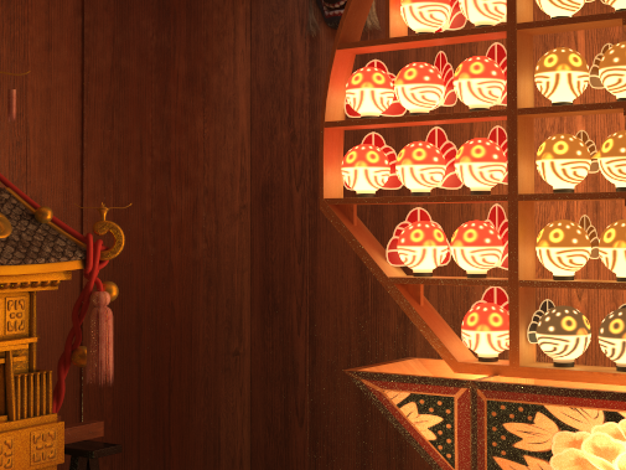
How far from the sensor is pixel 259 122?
409cm

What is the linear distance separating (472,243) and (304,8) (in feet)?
4.83

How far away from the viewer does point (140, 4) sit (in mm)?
3655

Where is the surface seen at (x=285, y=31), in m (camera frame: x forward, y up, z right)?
(4.02, 0.75, -0.10)

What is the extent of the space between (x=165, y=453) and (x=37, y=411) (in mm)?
1096

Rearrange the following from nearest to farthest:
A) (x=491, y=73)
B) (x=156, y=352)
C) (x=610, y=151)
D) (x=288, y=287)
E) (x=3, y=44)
1. (x=610, y=151)
2. (x=491, y=73)
3. (x=3, y=44)
4. (x=156, y=352)
5. (x=288, y=287)

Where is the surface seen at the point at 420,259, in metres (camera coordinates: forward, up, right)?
(2.96, -0.07, 0.29)

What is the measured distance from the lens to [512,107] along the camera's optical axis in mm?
2784

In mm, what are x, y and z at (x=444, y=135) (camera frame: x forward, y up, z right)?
(3039, 278, 368)

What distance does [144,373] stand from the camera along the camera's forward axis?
3.68 m

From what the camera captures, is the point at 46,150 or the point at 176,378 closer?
the point at 46,150

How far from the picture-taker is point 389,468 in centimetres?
376

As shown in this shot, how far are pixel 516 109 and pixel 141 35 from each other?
1.44 meters

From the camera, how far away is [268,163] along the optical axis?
160 inches

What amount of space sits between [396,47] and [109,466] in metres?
1.61

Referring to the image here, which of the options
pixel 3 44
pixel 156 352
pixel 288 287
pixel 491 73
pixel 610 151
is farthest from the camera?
pixel 288 287

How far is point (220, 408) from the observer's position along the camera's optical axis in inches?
157

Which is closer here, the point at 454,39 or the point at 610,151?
the point at 610,151

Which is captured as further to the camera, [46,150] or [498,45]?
[46,150]

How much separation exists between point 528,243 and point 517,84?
0.41 m

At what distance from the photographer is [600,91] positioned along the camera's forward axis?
130 inches

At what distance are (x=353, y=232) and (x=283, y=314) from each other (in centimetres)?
100

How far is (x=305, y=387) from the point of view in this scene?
13.0ft
